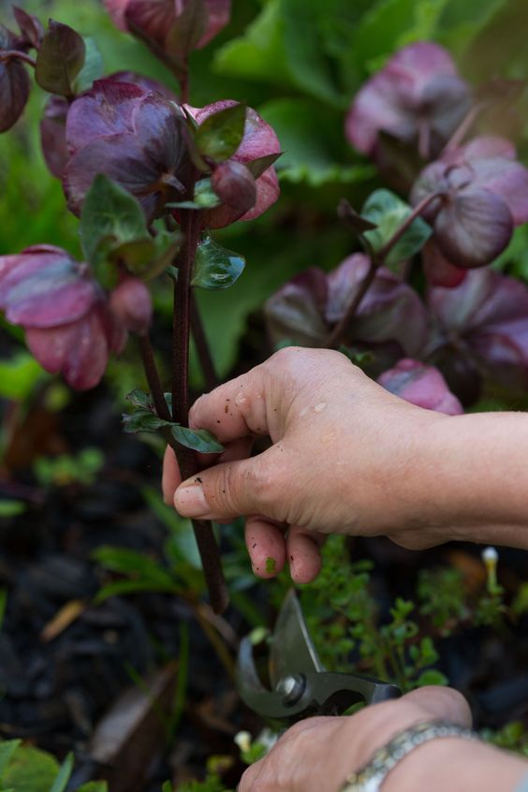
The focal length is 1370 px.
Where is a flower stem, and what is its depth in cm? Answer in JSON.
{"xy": [183, 403], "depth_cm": 61.8}
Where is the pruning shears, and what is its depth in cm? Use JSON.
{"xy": [300, 675], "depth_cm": 66.6}
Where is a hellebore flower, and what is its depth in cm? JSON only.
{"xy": [332, 300], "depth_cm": 76.8}
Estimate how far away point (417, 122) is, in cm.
81.7
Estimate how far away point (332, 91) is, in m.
1.067
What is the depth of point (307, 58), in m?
1.044
